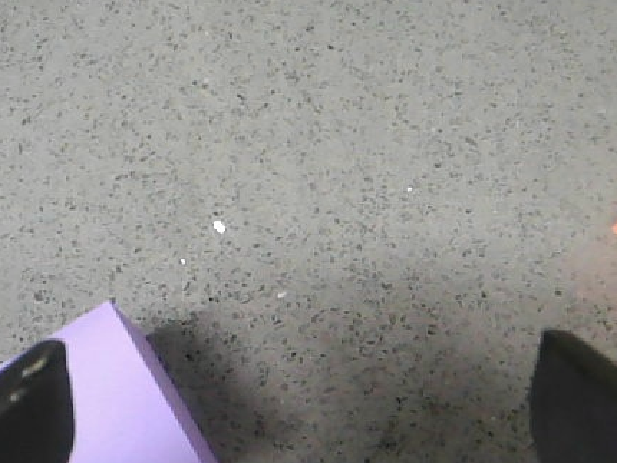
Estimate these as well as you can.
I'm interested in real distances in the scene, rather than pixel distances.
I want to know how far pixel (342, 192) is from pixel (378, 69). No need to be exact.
About 0.06 m
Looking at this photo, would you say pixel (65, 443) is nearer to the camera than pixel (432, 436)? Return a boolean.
True
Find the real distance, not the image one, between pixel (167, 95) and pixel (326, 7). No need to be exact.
About 0.09 m
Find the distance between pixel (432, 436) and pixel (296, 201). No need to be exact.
About 0.11 m
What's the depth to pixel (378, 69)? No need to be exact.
About 0.33 m
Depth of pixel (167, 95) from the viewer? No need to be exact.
About 0.32 m
